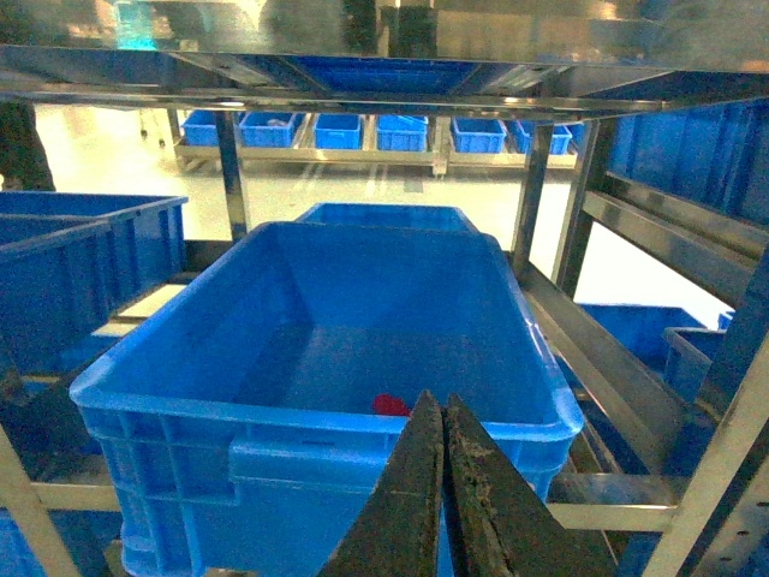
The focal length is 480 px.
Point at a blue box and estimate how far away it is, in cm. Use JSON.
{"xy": [179, 361], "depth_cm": 41.5}
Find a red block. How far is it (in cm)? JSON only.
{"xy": [388, 405], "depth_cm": 51.6}
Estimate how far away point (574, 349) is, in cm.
80.2
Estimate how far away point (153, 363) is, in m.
0.373
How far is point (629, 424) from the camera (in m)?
0.587
